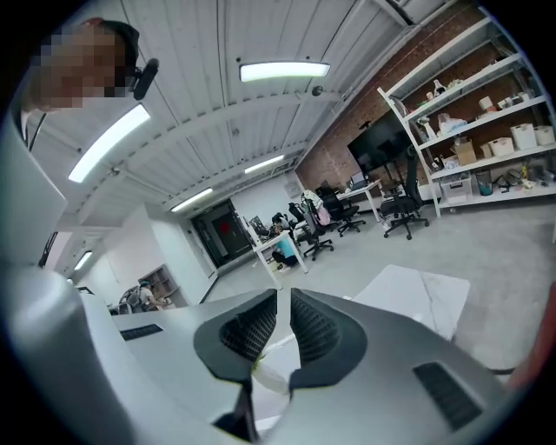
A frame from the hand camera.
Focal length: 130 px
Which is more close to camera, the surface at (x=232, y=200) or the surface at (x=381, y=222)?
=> surface at (x=381, y=222)
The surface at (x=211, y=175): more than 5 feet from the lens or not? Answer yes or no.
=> yes
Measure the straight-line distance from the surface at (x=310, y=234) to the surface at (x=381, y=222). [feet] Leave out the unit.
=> 4.7
